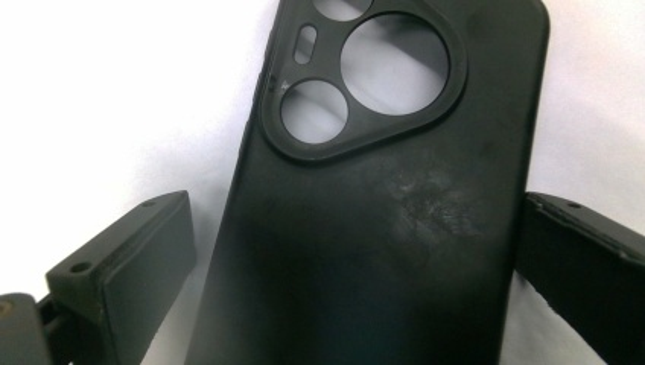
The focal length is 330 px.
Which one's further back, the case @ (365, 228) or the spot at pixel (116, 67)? the spot at pixel (116, 67)
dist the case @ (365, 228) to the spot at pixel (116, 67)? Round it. 9 centimeters
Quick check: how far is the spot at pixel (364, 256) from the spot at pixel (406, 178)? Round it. 2 centimeters
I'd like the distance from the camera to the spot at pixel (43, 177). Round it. 10 centimeters
